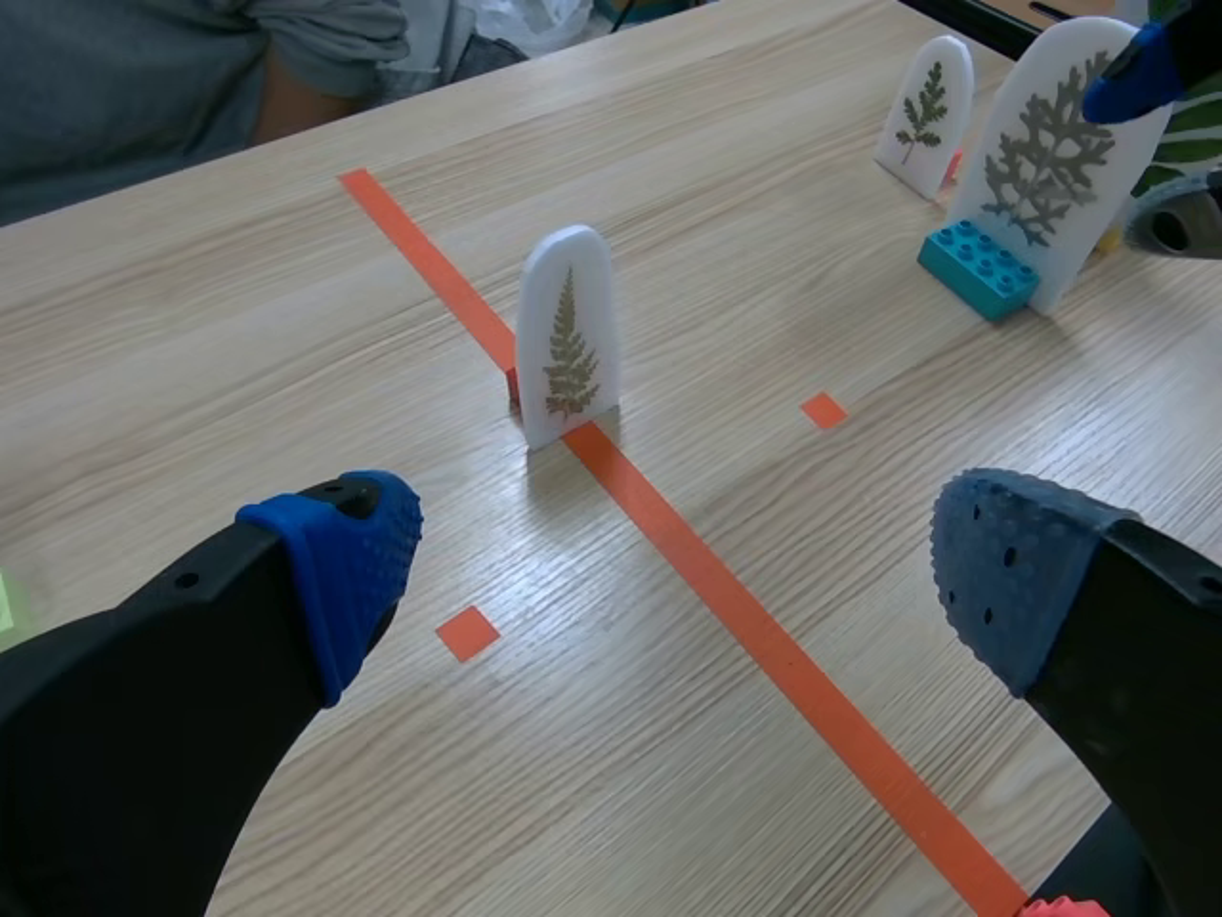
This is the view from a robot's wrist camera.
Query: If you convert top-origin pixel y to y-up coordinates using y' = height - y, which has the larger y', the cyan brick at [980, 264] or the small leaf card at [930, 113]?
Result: the small leaf card
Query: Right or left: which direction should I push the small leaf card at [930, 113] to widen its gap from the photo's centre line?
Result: right
